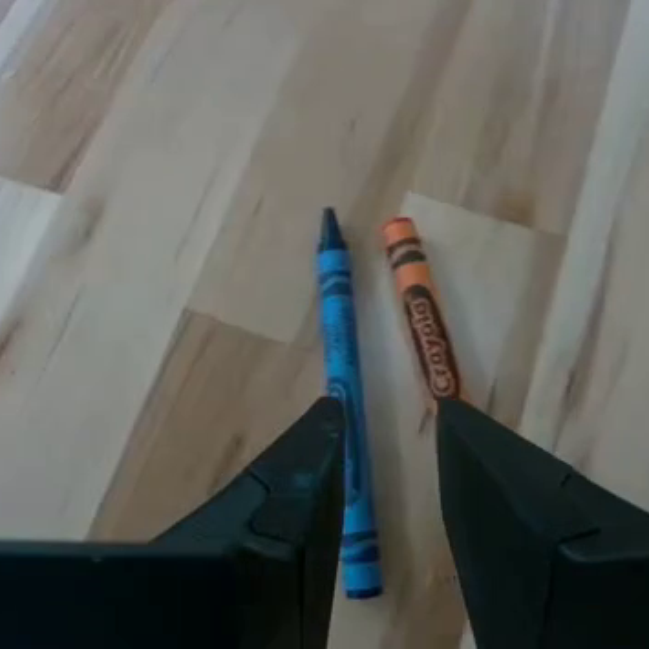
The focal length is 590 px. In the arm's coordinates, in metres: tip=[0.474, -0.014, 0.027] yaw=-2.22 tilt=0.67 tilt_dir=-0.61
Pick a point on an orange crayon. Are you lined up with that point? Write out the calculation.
Orange crayon: pixel (425, 322)
Where the gripper would land if lowered vertically: (389, 449)
Gap right in the image: about 0.009 m
Gap up in the image: about 0.029 m
Image right, in the arm's axes = (cos(yaw), sin(yaw)) = (cos(-2.22), sin(-2.22)) = (-0.605, -0.797)
Image up, in the arm's axes = (-sin(yaw), cos(yaw)) = (0.797, -0.605)
Move = gap right * image right + gap up * image up = 0.009 * (-0.605, -0.797) + 0.029 * (0.797, -0.605) = (0.018, -0.025) m
Target = tip + move = (0.474, -0.014) + (0.018, -0.025) = (0.492, -0.039) m
Distance to move = sqrt(0.018^2 + (-0.025)^2) = 0.031 m
Lined up (within 0.02 m)? 0.031 >= 0.02, so no
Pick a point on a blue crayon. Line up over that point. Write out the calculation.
Blue crayon: pixel (340, 335)
Where the gripper would land if lowered vertically: (389, 449)
Gap right in the image: about -0.011 m
Gap up in the image: about 0.027 m
Image right, in the arm's axes = (cos(yaw), sin(yaw)) = (cos(-2.22), sin(-2.22)) = (-0.605, -0.797)
Image up, in the arm's axes = (-sin(yaw), cos(yaw)) = (0.797, -0.605)
Move = gap right * image right + gap up * image up = -0.011 * (-0.605, -0.797) + 0.027 * (0.797, -0.605) = (0.028, -0.008) m
Target = tip + move = (0.474, -0.014) + (0.028, -0.008) = (0.502, -0.022) m
Distance to move = sqrt(0.028^2 + (-0.008)^2) = 0.029 m
Lined up before the move (within 0.02 m)? 0.029 >= 0.02, so no
